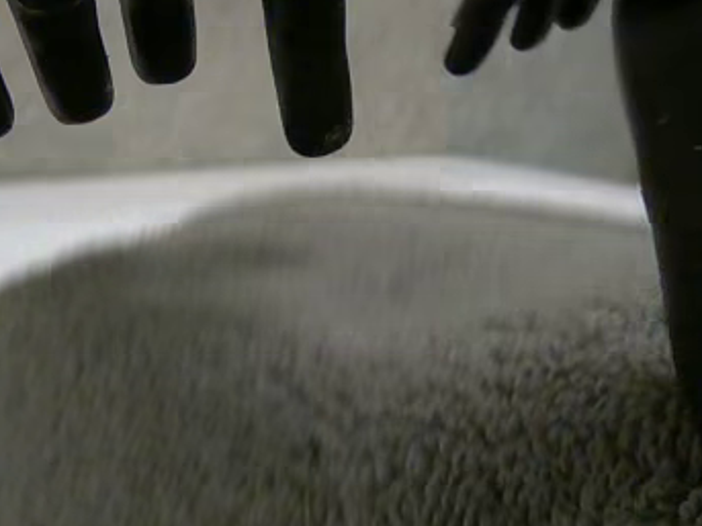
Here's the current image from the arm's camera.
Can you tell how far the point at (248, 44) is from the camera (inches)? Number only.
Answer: 29.5
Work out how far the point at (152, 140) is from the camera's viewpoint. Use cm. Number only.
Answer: 70.5
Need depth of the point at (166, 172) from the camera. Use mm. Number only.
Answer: 710
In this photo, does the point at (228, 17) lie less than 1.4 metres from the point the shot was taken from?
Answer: yes
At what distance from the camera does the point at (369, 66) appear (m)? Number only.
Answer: 0.851
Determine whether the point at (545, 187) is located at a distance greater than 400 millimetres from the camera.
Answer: yes
